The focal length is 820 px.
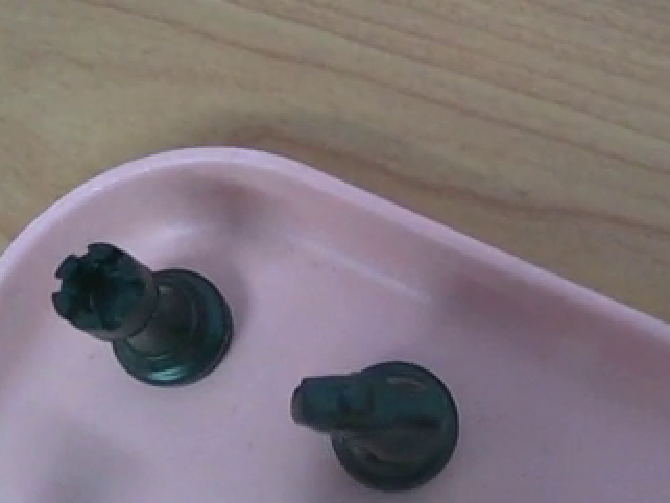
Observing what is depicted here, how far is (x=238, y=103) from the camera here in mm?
140

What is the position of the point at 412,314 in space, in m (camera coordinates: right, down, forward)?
(0.012, 0.009, 0.120)

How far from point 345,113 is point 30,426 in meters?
0.07

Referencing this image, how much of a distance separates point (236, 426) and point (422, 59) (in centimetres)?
6.6

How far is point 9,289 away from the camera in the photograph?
0.404 feet

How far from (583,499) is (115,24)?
11.1 cm

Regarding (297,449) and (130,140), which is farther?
(130,140)

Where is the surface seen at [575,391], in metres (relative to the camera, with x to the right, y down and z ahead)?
(0.034, 0.020, 0.112)

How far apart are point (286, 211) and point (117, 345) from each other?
0.03m

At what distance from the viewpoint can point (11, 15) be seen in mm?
154

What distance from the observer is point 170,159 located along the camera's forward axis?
0.402 feet

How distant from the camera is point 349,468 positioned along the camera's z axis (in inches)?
4.40

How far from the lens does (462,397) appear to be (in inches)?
4.53

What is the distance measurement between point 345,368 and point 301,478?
1.7 cm

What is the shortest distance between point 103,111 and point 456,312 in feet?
0.23

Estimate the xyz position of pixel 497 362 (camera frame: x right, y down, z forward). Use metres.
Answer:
(0.023, 0.016, 0.115)

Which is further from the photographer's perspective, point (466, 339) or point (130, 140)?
point (130, 140)

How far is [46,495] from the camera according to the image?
0.12m

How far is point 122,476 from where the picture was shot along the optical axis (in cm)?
12.2

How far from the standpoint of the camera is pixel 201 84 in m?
0.14
